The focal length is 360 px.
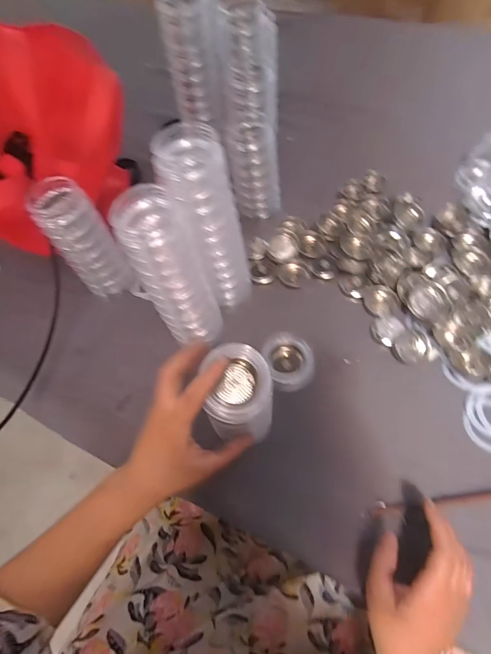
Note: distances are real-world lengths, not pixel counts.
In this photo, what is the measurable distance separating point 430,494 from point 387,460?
0.162 feet

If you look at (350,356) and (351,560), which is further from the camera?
(350,356)

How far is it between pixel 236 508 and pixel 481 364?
327 mm

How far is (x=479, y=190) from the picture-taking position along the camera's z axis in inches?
21.32

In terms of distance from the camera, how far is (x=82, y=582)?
300 millimetres

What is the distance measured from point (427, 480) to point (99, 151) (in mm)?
548

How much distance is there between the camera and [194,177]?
341mm

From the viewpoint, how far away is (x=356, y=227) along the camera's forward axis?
0.548 metres

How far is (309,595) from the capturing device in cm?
44.0

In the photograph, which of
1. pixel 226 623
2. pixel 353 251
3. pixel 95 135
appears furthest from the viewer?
pixel 353 251

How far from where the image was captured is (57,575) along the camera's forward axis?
285mm

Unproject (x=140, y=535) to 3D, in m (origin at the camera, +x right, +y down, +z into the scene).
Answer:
(-0.143, 0.284, 0.484)

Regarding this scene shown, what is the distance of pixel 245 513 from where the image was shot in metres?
0.366

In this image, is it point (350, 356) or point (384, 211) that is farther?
point (384, 211)

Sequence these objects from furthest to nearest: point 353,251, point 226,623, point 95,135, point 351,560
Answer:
point 353,251 > point 95,135 > point 226,623 > point 351,560

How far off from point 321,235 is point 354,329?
0.154 meters

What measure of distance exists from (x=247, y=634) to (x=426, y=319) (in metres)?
0.425

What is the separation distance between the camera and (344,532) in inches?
14.17

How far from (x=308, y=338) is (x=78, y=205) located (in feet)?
1.073

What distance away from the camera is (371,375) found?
0.447 meters

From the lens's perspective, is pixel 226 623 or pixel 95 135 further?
pixel 95 135

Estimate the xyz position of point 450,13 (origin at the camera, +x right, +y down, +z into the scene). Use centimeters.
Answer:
(94.6, -145.0, 164.3)

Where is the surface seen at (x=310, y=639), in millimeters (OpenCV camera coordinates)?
(76, 364, 414)
